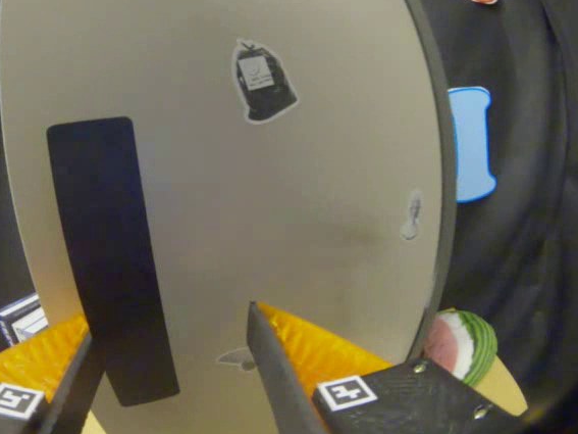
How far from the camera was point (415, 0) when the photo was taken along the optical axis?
281 millimetres

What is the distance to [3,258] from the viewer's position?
67.0cm

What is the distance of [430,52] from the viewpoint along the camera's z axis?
297mm

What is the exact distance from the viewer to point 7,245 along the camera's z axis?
2.257 feet
